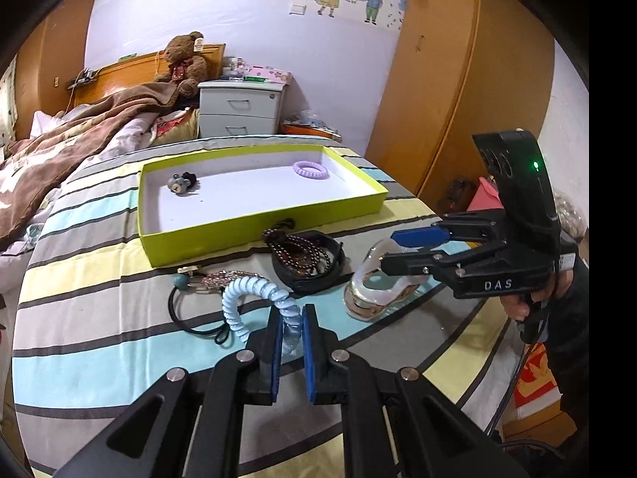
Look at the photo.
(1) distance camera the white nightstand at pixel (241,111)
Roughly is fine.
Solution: 0.88 metres
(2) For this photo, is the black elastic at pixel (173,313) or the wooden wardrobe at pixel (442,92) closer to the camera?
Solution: The black elastic
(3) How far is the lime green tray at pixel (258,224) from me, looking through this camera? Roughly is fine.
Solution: 0.19 metres
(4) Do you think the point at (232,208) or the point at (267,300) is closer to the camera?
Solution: The point at (267,300)
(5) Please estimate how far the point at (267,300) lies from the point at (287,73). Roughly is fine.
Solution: 1.33 metres
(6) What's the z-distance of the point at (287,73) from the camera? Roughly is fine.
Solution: 0.98 metres
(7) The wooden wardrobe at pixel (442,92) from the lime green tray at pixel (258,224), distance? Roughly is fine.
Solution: 0.89 metres
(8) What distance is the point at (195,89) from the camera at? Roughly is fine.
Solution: 0.80 metres
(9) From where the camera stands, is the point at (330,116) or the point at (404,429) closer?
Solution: The point at (404,429)
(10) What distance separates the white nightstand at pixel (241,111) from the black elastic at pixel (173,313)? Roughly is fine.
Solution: 1.03 metres
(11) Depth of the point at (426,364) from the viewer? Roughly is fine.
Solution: 0.14 metres
